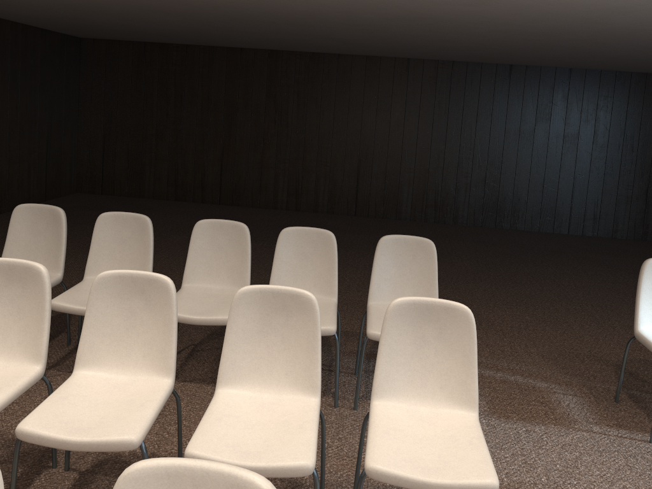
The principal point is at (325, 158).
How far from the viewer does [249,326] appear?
92.3 inches

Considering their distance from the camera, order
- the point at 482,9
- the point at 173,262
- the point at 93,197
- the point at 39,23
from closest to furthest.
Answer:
the point at 482,9 → the point at 173,262 → the point at 39,23 → the point at 93,197

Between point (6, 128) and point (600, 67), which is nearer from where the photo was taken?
point (6, 128)

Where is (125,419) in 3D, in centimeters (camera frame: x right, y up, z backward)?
(-74, -96, -205)

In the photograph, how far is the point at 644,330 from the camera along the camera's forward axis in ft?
10.8

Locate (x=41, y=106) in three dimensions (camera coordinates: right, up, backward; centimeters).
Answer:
(-400, 74, -786)

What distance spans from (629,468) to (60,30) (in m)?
8.07

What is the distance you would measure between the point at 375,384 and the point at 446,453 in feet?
1.28

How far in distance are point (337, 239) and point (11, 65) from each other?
15.5 feet

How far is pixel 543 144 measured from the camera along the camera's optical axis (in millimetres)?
8296

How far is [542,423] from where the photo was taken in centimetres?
309

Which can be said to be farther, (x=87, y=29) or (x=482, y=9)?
(x=87, y=29)

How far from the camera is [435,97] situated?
838 cm

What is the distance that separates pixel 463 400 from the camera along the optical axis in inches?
88.9

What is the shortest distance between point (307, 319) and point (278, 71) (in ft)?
21.5

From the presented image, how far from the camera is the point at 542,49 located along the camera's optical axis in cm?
630

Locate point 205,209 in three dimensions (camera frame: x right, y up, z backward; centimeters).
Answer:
(-180, -77, -833)

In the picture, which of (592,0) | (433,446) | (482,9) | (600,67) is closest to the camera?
(433,446)

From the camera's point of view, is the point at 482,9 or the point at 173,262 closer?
the point at 482,9

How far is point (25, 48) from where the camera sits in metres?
7.39

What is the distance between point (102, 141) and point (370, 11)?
19.2ft

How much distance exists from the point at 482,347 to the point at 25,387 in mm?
2996

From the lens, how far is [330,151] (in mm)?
8569
